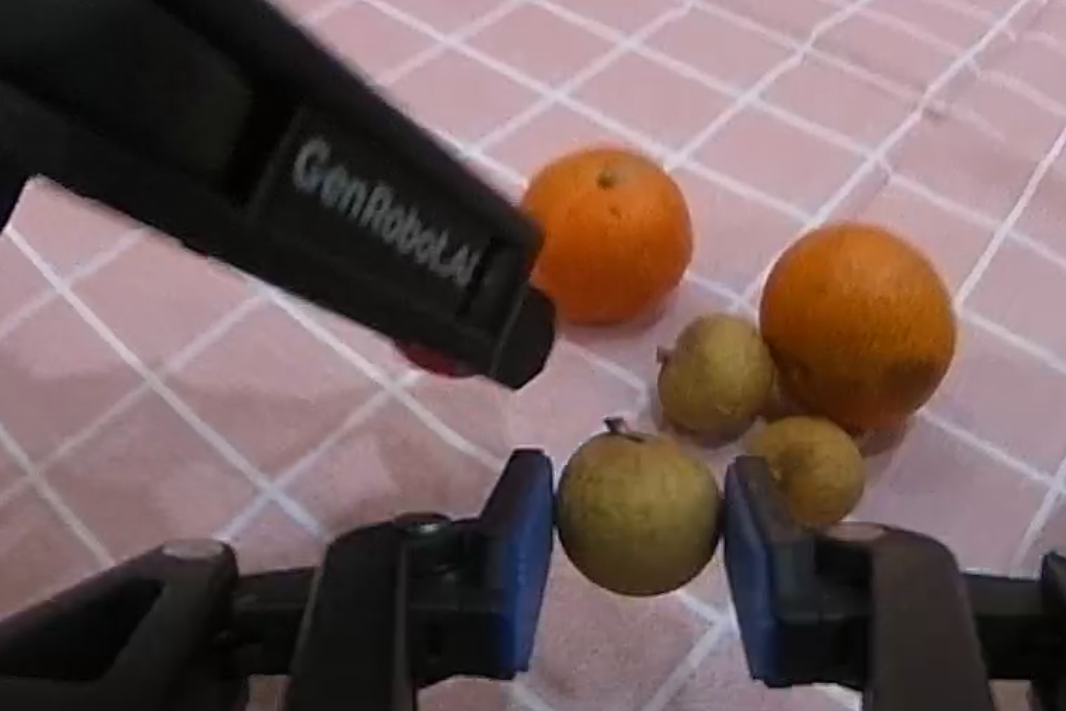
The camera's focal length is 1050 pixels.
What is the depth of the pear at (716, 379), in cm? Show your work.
Actual size: about 2.5 cm
Opposite edges: (677, 339), (755, 420)
Apparent size = sqrt((755 - 677)^2 + (420 - 339)^2) = 112 px
Depth = focal length * actual size / apparent size = 1050 * 2.5 / 112 = 23.4 cm
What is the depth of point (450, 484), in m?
0.225
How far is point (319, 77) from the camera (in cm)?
9.9
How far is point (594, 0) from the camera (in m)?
0.376
